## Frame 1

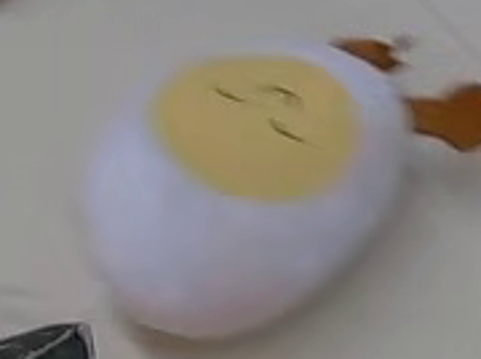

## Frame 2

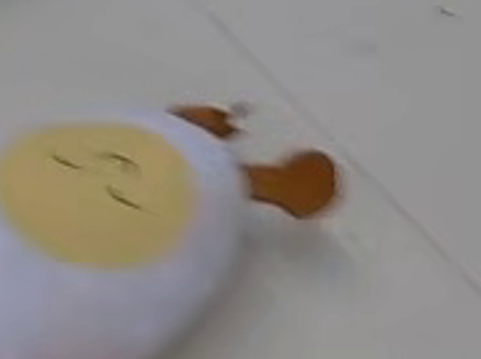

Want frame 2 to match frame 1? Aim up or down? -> Down.
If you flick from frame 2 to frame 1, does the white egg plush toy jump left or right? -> Right.
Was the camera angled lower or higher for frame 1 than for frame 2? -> Lower.
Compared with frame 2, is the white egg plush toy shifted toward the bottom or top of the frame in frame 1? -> Top.
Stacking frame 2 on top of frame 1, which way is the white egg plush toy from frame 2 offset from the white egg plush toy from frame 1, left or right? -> Left.
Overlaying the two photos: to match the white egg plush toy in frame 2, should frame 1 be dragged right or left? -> Left.
